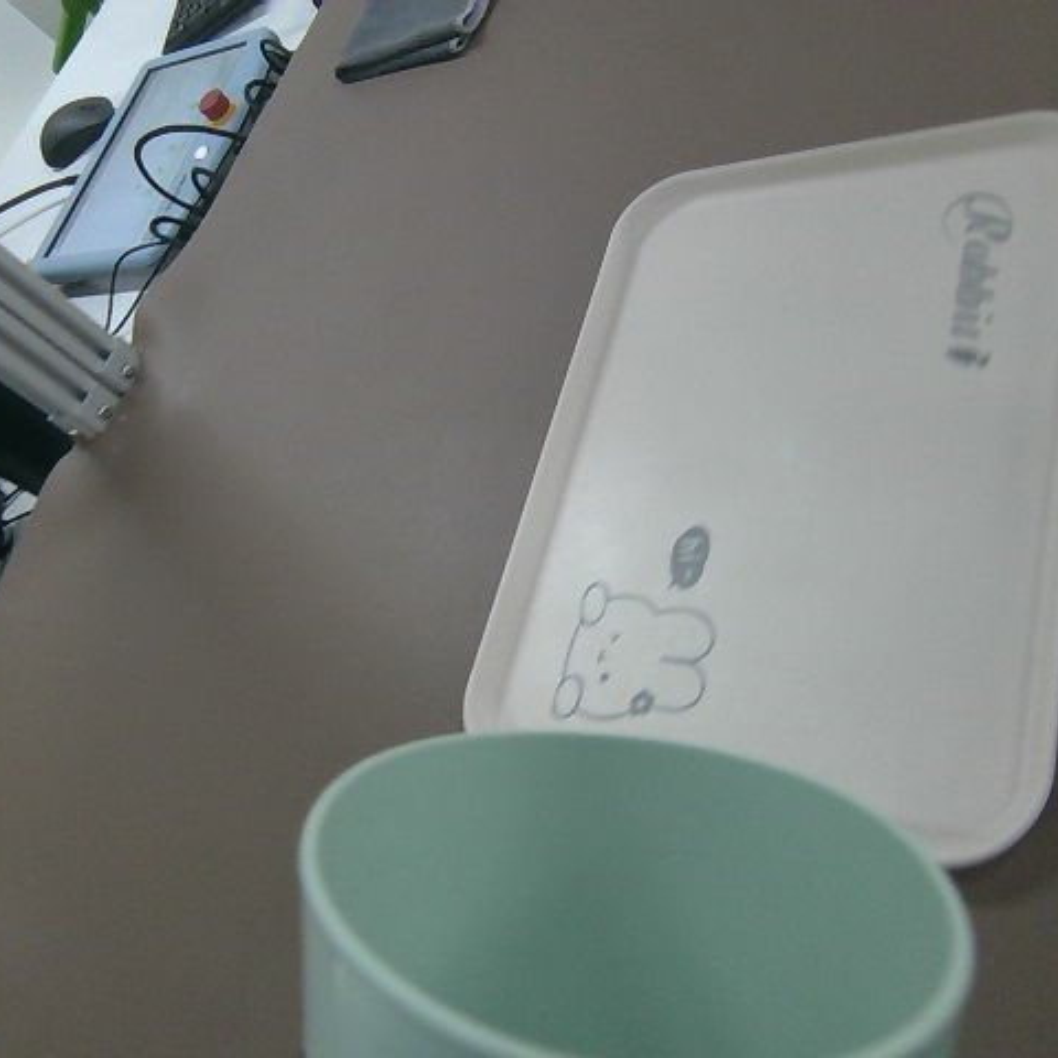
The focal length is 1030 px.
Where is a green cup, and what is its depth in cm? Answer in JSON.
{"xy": [536, 893], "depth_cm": 16.4}
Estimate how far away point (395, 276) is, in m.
0.618
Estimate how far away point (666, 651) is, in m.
0.405
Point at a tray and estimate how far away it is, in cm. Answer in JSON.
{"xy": [796, 538], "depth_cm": 40.1}
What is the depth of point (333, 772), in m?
0.463
